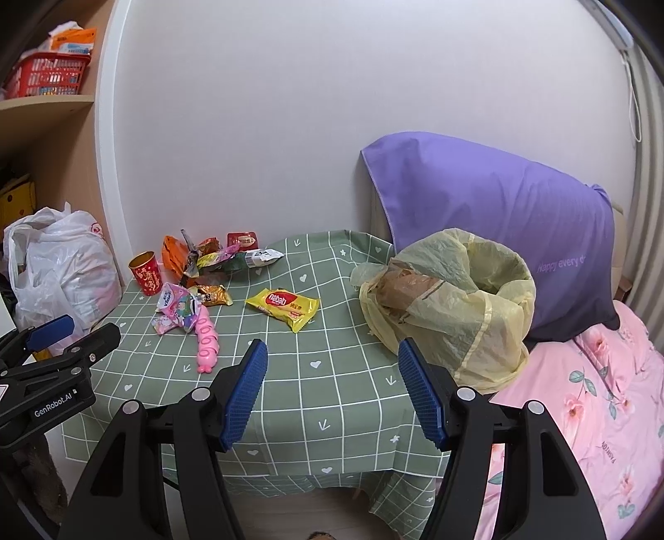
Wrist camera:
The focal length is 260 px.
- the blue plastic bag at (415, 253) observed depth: not in frame
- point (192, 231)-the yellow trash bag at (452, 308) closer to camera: the yellow trash bag at (452, 308)
